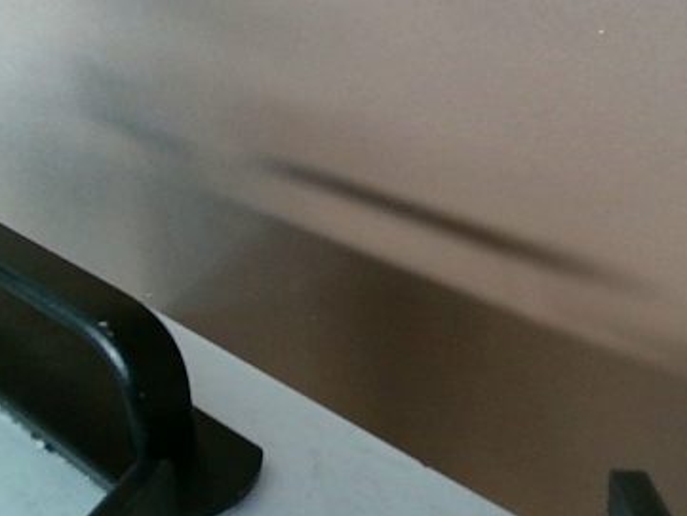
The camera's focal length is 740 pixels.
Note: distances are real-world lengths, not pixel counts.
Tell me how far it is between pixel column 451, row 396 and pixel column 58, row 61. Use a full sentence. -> Between pixel column 451, row 396 and pixel column 58, row 61, the distance is 29.6 centimetres.
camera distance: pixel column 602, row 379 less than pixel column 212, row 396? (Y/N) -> N
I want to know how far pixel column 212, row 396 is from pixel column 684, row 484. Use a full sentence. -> The distance separating pixel column 212, row 396 and pixel column 684, row 484 is roughly 16.7 centimetres.
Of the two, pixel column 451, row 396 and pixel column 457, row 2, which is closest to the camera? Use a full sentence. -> Weighing pixel column 451, row 396 against pixel column 457, row 2 for camera distance, the nearer is pixel column 457, row 2.
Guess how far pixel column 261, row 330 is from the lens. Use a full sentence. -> The z-distance from the camera to pixel column 261, row 330 is 39.0 centimetres.
